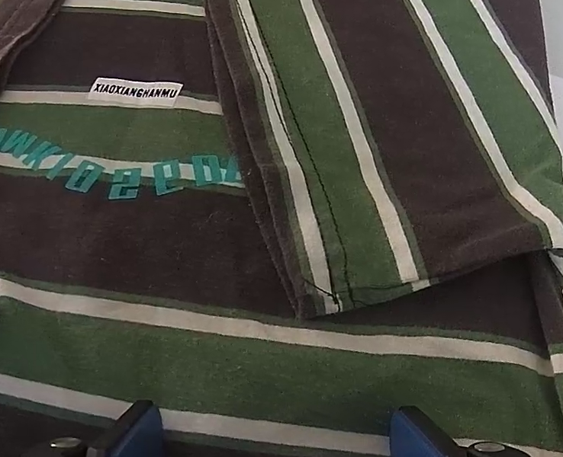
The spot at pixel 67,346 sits 6.6 inches from the camera.
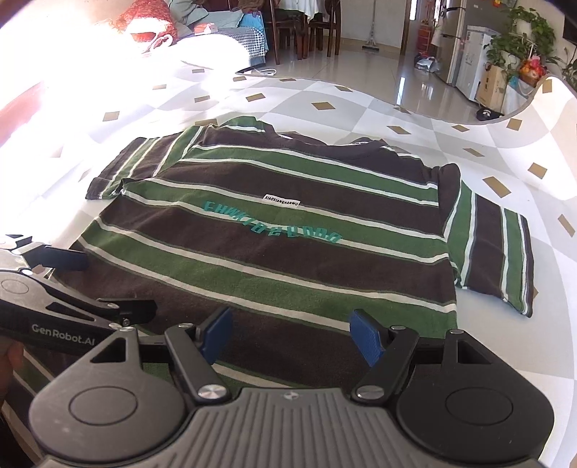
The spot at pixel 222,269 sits 8.5 inches from the camera.
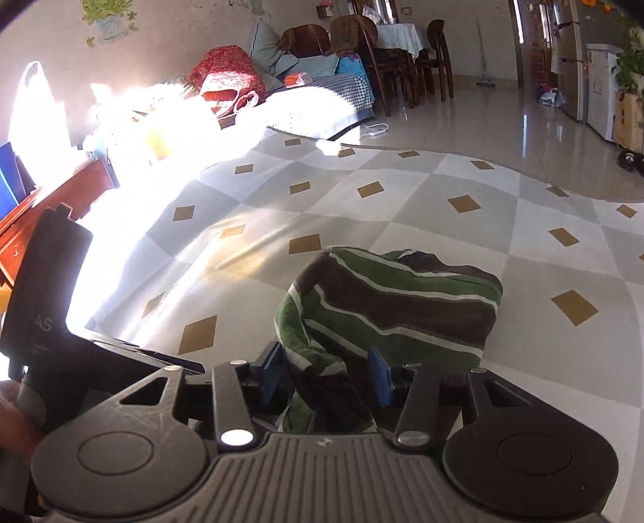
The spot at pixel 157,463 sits 1.7 inches from the camera.
